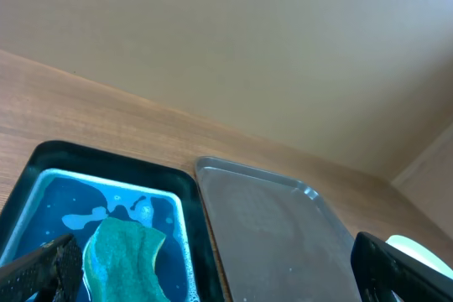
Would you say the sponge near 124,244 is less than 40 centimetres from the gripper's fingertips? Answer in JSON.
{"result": true}
